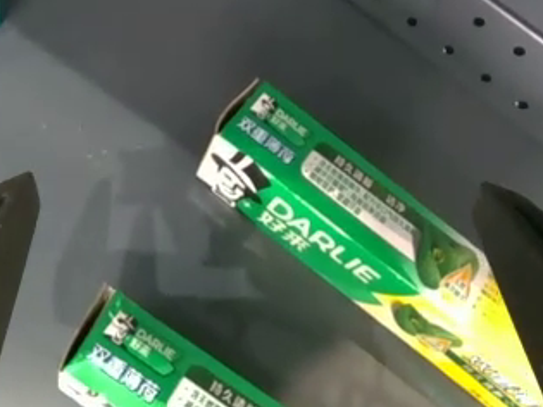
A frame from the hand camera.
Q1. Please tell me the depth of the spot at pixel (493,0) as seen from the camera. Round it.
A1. Roughly 28 cm.

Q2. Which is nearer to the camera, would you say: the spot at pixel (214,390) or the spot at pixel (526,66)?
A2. The spot at pixel (214,390).

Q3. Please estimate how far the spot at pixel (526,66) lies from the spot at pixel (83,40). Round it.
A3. Roughly 22 cm.

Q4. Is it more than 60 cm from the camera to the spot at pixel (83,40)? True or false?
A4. False.

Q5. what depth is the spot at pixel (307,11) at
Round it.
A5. Roughly 31 cm.

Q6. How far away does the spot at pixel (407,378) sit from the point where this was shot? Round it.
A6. Roughly 26 cm.

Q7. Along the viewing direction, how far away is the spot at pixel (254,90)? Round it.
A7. Roughly 23 cm.

